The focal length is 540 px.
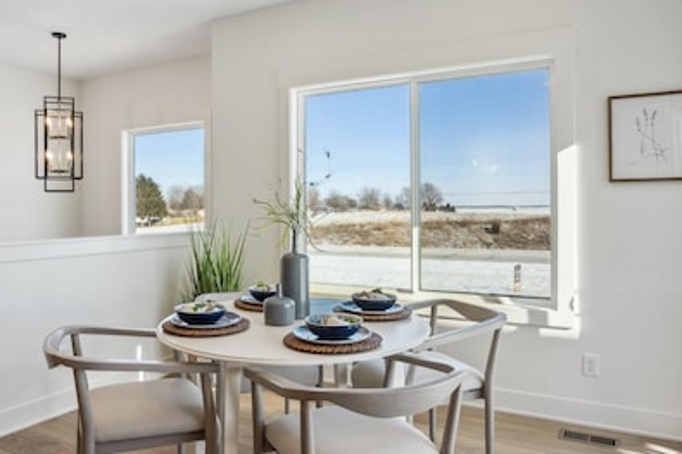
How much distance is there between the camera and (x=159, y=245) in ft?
12.9

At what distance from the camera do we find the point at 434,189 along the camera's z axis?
11.0ft

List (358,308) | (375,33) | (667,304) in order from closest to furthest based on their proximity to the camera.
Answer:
(358,308)
(667,304)
(375,33)

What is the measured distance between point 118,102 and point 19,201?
4.49 ft

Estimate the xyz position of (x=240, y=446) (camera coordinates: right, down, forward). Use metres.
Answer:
(-0.51, 1.10, 2.71)

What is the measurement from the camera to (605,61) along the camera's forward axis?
2849mm

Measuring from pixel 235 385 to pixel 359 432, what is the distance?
1.48ft

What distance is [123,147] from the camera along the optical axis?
212 inches

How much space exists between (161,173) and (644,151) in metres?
4.15

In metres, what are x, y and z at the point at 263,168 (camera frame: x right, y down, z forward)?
(-0.57, -0.43, 3.83)

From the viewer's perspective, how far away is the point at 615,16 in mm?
2826

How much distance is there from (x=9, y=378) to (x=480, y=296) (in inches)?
107

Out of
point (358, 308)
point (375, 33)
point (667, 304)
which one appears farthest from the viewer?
point (375, 33)

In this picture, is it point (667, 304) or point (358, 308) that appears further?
point (667, 304)

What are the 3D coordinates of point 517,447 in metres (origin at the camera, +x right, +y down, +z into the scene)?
(0.86, 1.08, 2.72)

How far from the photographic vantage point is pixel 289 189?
3771 mm

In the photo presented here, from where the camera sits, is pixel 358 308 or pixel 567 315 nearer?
pixel 358 308

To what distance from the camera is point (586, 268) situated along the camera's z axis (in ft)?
9.63

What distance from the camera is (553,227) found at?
3027mm

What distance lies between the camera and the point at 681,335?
277 cm

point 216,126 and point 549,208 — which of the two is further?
point 216,126

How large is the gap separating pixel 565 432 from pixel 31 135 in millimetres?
5138

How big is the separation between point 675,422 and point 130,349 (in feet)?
10.7
